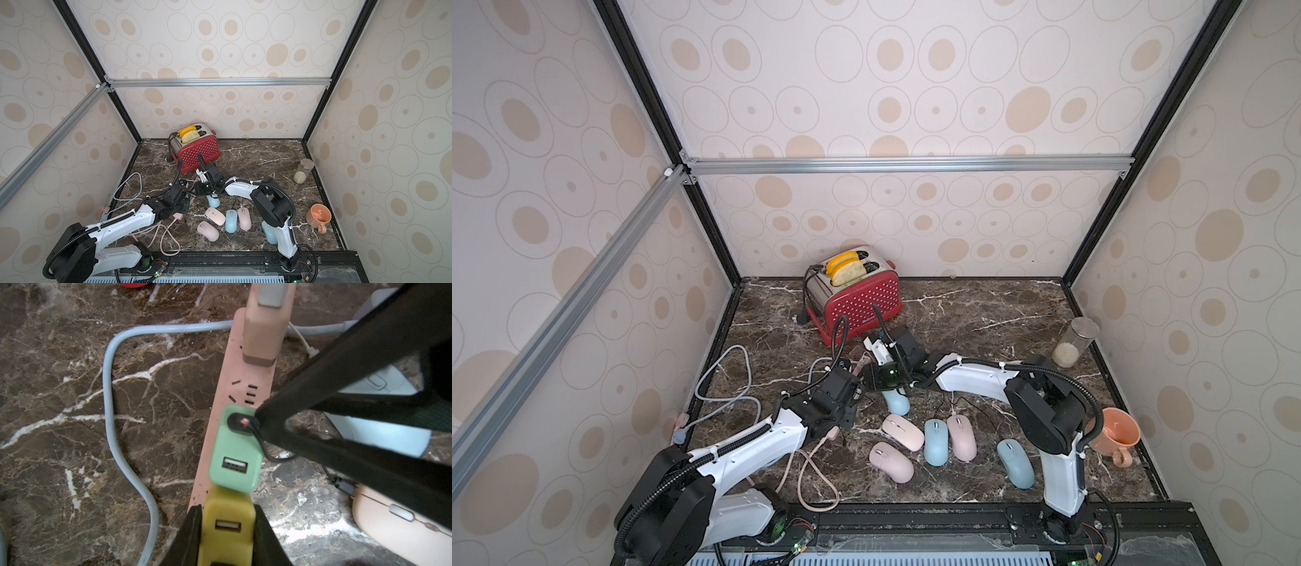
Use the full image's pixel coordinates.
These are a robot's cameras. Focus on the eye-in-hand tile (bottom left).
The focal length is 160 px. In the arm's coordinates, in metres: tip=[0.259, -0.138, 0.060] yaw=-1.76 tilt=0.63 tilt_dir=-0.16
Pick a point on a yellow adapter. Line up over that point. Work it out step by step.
Yellow adapter: pixel (226, 542)
Where the gripper would land: (224, 514)
Offset right in the image ≈ 0.002 m
Offset up in the image ≈ -0.005 m
Image right, in the arm's axes = (cos(yaw), sin(yaw)) = (cos(-1.76), sin(-1.76)) = (-0.188, -0.982)
Image up, in the arm's axes = (-sin(yaw), cos(yaw)) = (0.982, -0.188)
Move = offset right · image right + offset up · image up = 0.002 · (-0.188, -0.982) + (-0.005) · (0.982, -0.188) = (-0.005, -0.001) m
Goal = tip + move = (0.259, -0.138) + (-0.005, -0.001) = (0.254, -0.139) m
Distance to move = √((-0.005)² + (-0.001)²) = 0.005 m
Lined up before moving (within 0.02 m)? 0.005 < 0.02, so yes
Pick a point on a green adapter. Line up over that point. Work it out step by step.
Green adapter: pixel (234, 454)
Where the gripper would land: (224, 514)
Offset right in the image ≈ 0.007 m
Offset up in the image ≈ 0.033 m
Image right, in the arm's axes = (cos(yaw), sin(yaw)) = (cos(-1.76), sin(-1.76)) = (-0.188, -0.982)
Image up, in the arm's axes = (-sin(yaw), cos(yaw)) = (0.982, -0.188)
Move = offset right · image right + offset up · image up = 0.007 · (-0.188, -0.982) + 0.033 · (0.982, -0.188) = (0.031, -0.013) m
Goal = tip + move = (0.259, -0.138) + (0.031, -0.013) = (0.290, -0.151) m
Distance to move = √(0.031² + (-0.013)²) = 0.034 m
Lined up before moving (within 0.02 m)? 0.034 ≥ 0.02, so no
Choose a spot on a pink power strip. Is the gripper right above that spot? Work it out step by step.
Pink power strip: pixel (247, 388)
Where the gripper would land: (224, 514)
Offset right in the image ≈ 0.019 m
Offset up in the image ≈ 0.083 m
Image right, in the arm's axes = (cos(yaw), sin(yaw)) = (cos(-1.76), sin(-1.76)) = (-0.188, -0.982)
Image up, in the arm's axes = (-sin(yaw), cos(yaw)) = (0.982, -0.188)
Move = offset right · image right + offset up · image up = 0.019 · (-0.188, -0.982) + 0.083 · (0.982, -0.188) = (0.078, -0.034) m
Goal = tip + move = (0.259, -0.138) + (0.078, -0.034) = (0.337, -0.172) m
Distance to move = √(0.078² + (-0.034)²) = 0.085 m
Lined up (within 0.02 m)? 0.085 ≥ 0.02, so no
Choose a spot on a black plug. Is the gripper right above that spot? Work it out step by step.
Black plug: pixel (239, 426)
Where the gripper would land: (224, 514)
Offset right in the image ≈ 0.008 m
Offset up in the image ≈ 0.046 m
Image right, in the arm's axes = (cos(yaw), sin(yaw)) = (cos(-1.76), sin(-1.76)) = (-0.188, -0.982)
Image up, in the arm's axes = (-sin(yaw), cos(yaw)) = (0.982, -0.188)
Move = offset right · image right + offset up · image up = 0.008 · (-0.188, -0.982) + 0.046 · (0.982, -0.188) = (0.044, -0.017) m
Goal = tip + move = (0.259, -0.138) + (0.044, -0.017) = (0.303, -0.155) m
Distance to move = √(0.044² + (-0.017)²) = 0.047 m
Lined up (within 0.02 m)? 0.047 ≥ 0.02, so no
